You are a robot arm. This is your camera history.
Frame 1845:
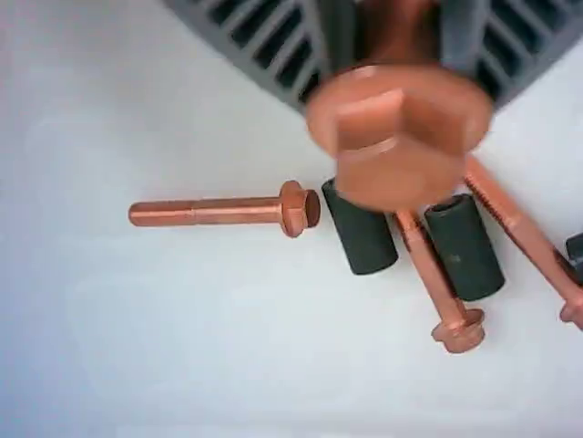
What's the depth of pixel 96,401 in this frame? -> That's 258 millimeters.
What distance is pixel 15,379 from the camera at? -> Looks like 260 millimeters.
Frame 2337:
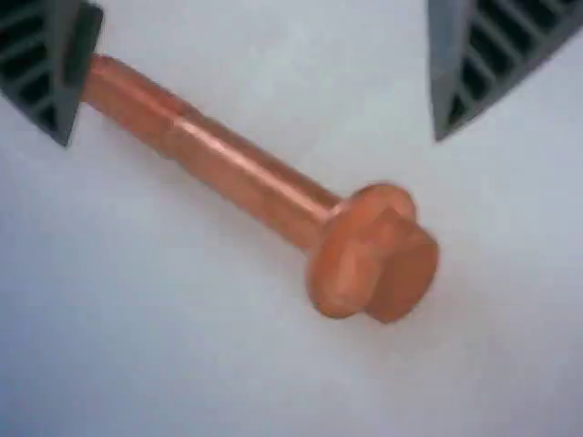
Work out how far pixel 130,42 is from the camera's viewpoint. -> Estimated at 134 millimeters.
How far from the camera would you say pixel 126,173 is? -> 149 millimeters, roughly.
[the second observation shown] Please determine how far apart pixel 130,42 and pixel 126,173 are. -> Roughly 44 millimeters.
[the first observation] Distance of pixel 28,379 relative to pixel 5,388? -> approx 17 millimeters
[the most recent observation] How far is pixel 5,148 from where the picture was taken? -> Depth: 141 millimeters.
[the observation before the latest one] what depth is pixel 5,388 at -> Approximately 260 millimeters.
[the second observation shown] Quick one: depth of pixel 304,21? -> Pixel 304,21 sits about 139 millimeters away.
